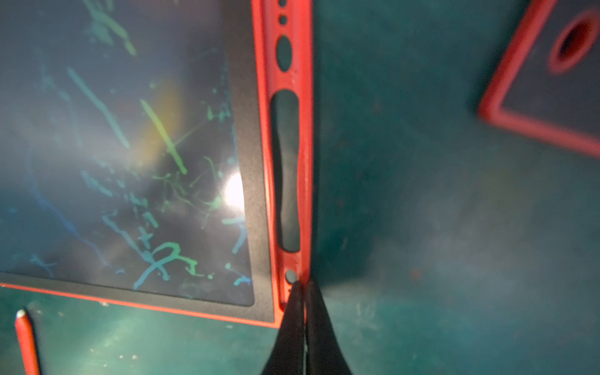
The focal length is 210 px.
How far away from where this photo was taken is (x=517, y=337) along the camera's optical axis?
3.60 inches

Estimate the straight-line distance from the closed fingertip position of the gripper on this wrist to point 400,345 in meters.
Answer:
0.052

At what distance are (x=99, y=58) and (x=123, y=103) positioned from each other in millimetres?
14

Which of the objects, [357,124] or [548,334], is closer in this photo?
[357,124]

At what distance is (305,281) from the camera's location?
9.0 cm

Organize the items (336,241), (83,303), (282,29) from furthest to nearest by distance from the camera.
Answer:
(83,303)
(336,241)
(282,29)

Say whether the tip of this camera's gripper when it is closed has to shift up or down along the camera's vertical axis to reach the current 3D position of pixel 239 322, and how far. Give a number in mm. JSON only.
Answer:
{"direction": "down", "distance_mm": 22}

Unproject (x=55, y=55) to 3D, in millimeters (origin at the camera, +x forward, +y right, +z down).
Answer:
(72, -84, -39)

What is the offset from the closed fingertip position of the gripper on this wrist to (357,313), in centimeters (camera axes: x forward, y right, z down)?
(0.4, 2.2, 0.8)

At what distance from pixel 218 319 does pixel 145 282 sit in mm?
42

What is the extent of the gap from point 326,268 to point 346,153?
0.160 feet

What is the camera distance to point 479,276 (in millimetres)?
82

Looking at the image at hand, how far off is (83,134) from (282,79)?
0.269 feet

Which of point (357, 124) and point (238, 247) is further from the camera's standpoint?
point (238, 247)

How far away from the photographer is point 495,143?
64 mm

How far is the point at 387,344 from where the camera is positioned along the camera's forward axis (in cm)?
10.4

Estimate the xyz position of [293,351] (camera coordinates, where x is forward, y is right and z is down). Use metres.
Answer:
(0.065, -0.002, 0.050)

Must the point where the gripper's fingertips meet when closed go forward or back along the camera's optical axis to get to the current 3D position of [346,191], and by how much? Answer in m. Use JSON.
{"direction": "back", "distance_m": 0.018}

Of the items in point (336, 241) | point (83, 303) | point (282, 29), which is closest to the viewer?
point (282, 29)

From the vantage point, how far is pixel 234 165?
0.078m

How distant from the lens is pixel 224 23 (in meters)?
0.062

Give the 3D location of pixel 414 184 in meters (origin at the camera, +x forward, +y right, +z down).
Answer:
(0.073, 0.040, 0.002)

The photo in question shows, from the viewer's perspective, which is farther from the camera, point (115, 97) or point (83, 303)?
point (83, 303)

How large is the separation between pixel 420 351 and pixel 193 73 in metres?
0.148

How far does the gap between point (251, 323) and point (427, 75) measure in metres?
0.127

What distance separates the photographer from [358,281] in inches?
3.61

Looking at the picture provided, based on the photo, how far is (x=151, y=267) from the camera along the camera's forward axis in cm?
10.3
